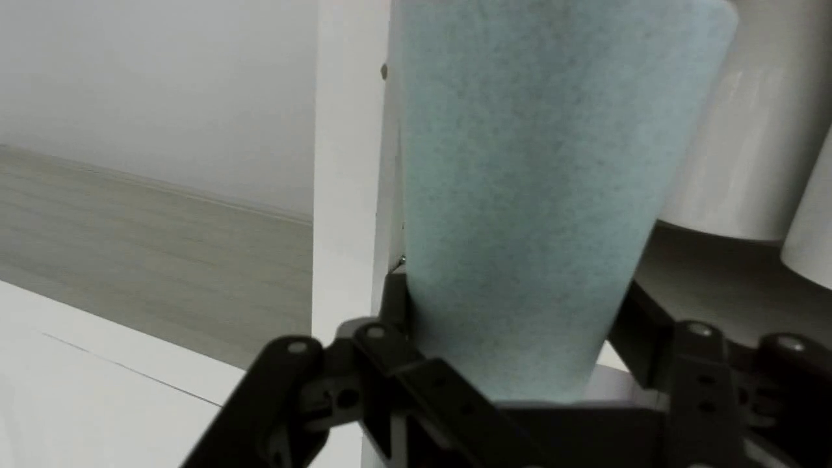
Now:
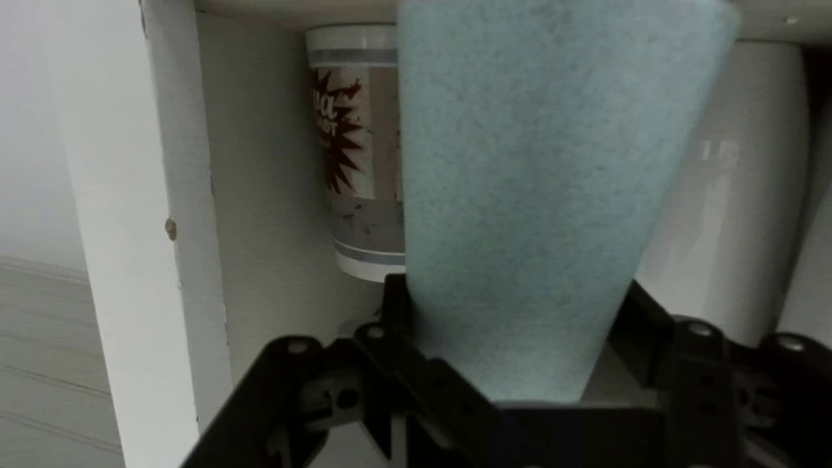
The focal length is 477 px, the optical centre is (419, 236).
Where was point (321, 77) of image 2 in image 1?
out of view
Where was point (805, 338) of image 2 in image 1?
on the gripper
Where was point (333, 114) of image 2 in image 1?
hidden
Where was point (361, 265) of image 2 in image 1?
hidden
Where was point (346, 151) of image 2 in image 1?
hidden
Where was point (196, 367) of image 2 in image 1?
[380, 176]
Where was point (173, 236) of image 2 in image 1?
[384, 76]
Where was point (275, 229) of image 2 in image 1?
hidden
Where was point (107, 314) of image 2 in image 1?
[324, 135]
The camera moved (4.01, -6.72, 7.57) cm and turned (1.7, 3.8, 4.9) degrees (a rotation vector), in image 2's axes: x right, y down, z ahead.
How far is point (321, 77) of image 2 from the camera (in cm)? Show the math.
Match in image 1: out of view, so can't triangulate
Depth by eye ≈ 20.6 cm
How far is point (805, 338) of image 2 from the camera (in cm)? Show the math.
Match in image 1: it moves with the camera, so can't triangulate
Depth by eye ≈ 11.2 cm
